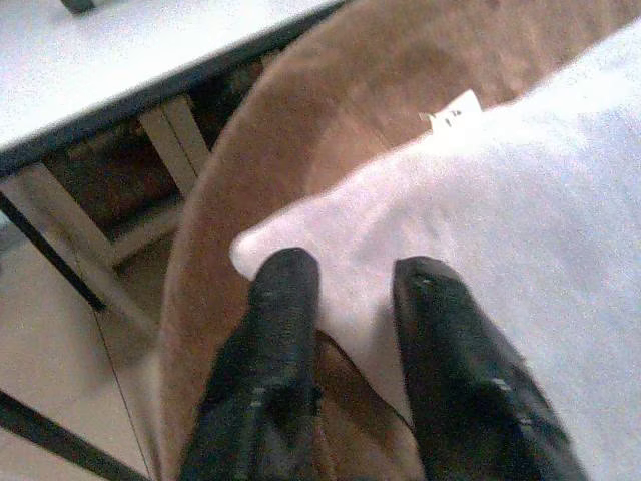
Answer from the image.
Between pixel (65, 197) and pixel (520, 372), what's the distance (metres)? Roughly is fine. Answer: around 1.14 m
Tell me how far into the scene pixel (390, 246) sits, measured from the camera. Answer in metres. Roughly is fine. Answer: around 0.13 m
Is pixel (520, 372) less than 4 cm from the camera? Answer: no
